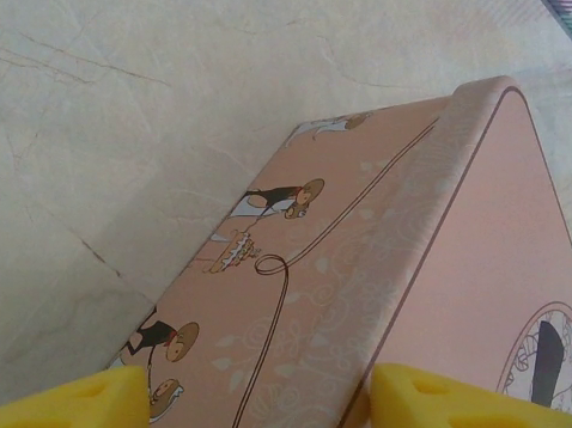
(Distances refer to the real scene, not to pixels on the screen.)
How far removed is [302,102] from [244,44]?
37 millimetres

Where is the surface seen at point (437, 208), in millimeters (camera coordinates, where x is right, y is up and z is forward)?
(38, 1, 120)

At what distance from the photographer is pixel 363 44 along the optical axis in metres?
0.237

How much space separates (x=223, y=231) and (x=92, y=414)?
4.10 inches

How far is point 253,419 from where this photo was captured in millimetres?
100

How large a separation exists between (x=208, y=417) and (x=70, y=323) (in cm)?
5.6

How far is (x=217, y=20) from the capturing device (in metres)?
0.173

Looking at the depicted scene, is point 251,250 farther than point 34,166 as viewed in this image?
Yes

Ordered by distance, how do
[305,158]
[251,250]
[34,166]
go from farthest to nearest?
[305,158]
[251,250]
[34,166]

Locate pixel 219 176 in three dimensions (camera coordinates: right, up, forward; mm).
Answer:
(-25, 14, 174)

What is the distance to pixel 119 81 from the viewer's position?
146 mm

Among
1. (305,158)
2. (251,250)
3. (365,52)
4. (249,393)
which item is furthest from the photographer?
(365,52)

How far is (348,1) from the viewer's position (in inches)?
9.00

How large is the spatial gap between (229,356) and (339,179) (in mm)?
68

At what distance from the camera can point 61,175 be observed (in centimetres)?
13.3

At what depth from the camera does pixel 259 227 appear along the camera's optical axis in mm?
158

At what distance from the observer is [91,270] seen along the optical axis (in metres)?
0.140

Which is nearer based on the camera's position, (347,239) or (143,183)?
(347,239)

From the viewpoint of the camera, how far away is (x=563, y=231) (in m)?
0.177

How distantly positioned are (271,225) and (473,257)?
6.2 centimetres

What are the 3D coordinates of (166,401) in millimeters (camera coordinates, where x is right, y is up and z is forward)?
(-30, -48, 117)

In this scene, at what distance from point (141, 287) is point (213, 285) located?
0.082 feet

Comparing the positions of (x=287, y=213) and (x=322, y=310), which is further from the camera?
(x=287, y=213)
